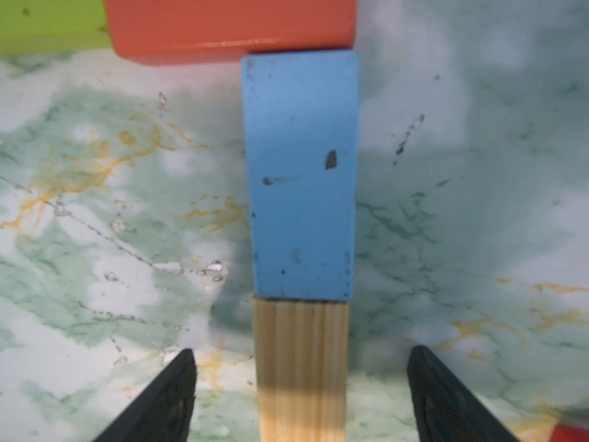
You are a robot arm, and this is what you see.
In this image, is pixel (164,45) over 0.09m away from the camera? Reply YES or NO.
NO.
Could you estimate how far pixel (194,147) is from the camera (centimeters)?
Roughly 8.8cm from the viewpoint.
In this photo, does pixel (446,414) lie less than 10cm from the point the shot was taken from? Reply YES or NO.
YES.
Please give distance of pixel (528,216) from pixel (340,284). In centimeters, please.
Just about 5.9cm.
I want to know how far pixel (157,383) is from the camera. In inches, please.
Maybe 3.0in.
